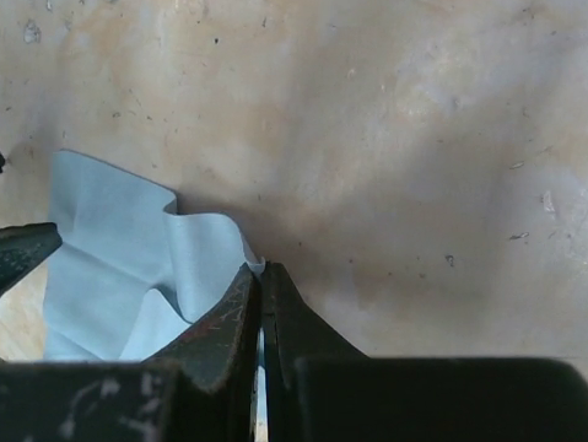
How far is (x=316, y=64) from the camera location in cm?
12.8

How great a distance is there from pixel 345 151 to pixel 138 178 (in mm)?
77

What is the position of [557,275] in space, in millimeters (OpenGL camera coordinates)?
(63, -13, -117)

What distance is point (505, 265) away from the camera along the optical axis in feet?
0.400

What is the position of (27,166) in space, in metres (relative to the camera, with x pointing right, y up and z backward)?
(-0.109, 0.022, -0.191)

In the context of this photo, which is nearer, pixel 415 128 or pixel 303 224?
pixel 415 128

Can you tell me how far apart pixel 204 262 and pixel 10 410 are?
0.126 m

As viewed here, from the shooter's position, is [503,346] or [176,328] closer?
[503,346]

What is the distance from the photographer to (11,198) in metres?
0.201

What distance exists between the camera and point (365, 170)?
0.429 ft

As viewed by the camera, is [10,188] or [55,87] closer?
[55,87]

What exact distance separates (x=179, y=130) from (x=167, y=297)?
0.200 feet

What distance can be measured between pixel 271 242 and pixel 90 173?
78mm

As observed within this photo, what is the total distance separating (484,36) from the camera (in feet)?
0.360

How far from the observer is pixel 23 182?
194 millimetres

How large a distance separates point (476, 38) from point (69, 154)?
0.145m

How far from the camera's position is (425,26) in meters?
0.114

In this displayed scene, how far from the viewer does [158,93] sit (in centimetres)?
15.3

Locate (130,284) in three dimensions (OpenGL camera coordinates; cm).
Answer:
(-6.2, -2.4, -18.2)

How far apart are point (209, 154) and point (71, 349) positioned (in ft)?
0.390

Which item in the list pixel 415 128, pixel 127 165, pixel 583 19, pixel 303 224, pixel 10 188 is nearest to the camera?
pixel 583 19

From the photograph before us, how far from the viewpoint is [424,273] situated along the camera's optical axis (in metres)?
0.131

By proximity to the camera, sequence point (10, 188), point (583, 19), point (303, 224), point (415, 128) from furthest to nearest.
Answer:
point (10, 188), point (303, 224), point (415, 128), point (583, 19)
